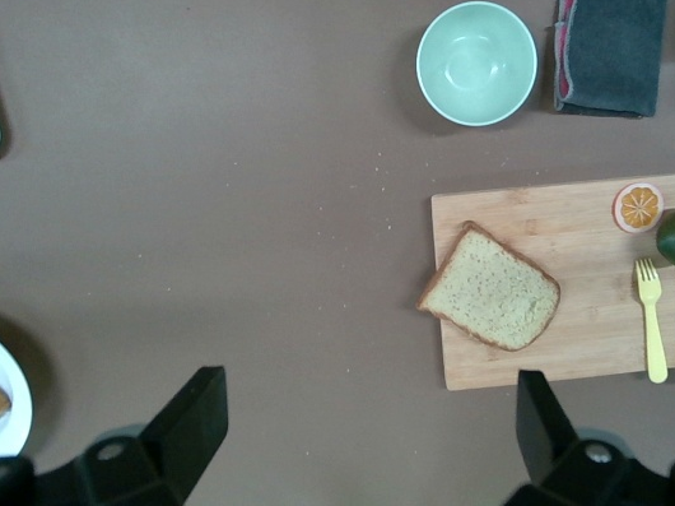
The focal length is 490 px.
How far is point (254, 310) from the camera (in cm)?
58.3
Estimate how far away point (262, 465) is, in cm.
61.9
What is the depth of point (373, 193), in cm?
56.3
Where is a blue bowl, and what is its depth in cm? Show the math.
Position in the image: (478, 50)
Edge pixels: (476, 1), (476, 125)
Apparent size = 125 - 1 = 124 px
Real size ≈ 12.1 cm
Depth = focal length * real size / apparent size = 490 * 12.1 / 124 = 47.8 cm
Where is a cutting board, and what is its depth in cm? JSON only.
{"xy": [563, 226], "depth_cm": 56.1}
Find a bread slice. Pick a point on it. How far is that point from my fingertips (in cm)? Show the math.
Where the fingertips would meet: pixel (376, 381), depth ≈ 16.4 cm
Bread slice: pixel (487, 288), depth ≈ 55.2 cm
Ahead = object depth - fingertip depth = 55.2 - 16.4 = 38.8 cm
Right of the fingertips ≈ 9.8 cm
Down from the fingertips ≈ 3.7 cm
Straight-line distance = sqrt(ahead^2 + right^2 + down^2) = sqrt(38.8^2 + 9.8^2 + 3.7^2) = 40.2 cm
